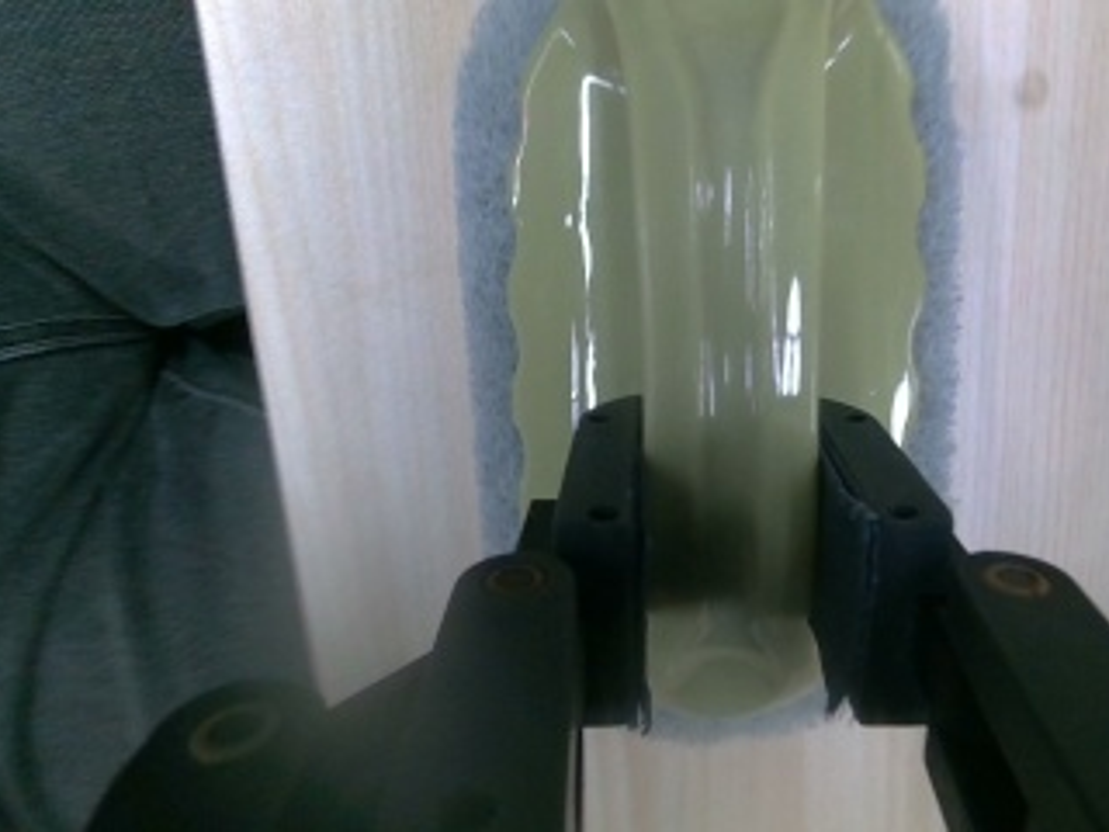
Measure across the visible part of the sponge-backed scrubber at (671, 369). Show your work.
Real span ≈ 9.4 cm
Endpoints: (476, 369), (951, 369)
Span in the image = 951 − 476 = 475 px
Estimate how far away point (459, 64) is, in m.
0.140
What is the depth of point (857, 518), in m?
0.078
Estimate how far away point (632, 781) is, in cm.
17.5
